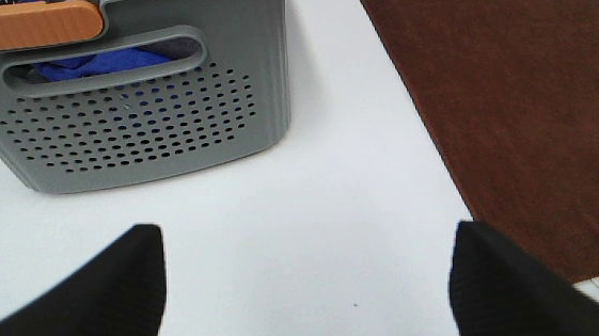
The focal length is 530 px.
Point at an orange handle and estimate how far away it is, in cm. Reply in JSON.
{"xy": [30, 26], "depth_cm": 28.4}
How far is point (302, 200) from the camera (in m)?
0.42
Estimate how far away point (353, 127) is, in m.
0.47
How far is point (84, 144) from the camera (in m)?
0.38
